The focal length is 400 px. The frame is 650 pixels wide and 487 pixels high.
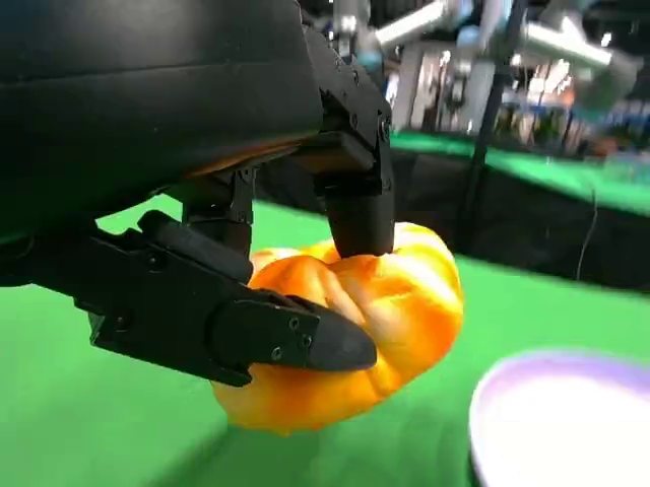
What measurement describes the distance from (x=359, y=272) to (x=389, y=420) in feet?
0.358

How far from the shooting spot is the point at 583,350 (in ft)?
1.007

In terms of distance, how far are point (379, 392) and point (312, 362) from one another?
0.043 m

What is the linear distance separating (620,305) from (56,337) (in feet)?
1.627

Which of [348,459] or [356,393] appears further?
[348,459]

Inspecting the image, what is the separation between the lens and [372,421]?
0.687 ft

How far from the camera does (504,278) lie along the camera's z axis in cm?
44.5

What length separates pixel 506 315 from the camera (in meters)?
0.354

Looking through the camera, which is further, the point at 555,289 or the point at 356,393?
the point at 555,289

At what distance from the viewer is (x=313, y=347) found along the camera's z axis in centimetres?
11.1

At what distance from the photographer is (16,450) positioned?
168mm

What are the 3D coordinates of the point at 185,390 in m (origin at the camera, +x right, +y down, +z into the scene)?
(-0.079, 0.079, 0.215)

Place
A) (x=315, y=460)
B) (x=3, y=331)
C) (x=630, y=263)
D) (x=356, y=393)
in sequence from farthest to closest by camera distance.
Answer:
(x=630, y=263), (x=3, y=331), (x=315, y=460), (x=356, y=393)

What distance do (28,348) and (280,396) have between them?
193 millimetres

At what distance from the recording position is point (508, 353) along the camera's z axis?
0.955ft

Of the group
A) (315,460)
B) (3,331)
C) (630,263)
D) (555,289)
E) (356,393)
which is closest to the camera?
(356,393)

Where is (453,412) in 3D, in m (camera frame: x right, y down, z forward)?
(0.069, 0.095, 0.224)

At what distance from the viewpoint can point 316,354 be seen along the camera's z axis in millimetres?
112

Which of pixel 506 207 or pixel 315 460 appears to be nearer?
pixel 315 460

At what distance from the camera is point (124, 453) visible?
0.173 metres

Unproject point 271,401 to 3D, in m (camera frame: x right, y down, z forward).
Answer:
(-0.019, 0.051, 0.129)

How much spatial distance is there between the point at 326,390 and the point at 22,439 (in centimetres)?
14.5

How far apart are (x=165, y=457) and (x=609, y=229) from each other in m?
0.839
